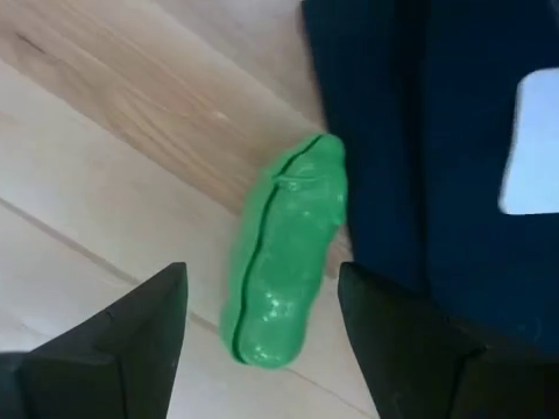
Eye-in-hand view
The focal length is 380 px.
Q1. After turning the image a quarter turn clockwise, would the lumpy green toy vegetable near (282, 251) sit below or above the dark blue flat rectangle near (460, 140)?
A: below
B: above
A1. B: above

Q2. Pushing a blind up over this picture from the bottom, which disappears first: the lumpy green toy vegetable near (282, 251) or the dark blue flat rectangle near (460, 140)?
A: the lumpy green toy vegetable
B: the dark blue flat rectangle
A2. A: the lumpy green toy vegetable

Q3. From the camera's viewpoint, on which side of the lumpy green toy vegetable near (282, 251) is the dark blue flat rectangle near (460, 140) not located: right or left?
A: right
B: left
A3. B: left

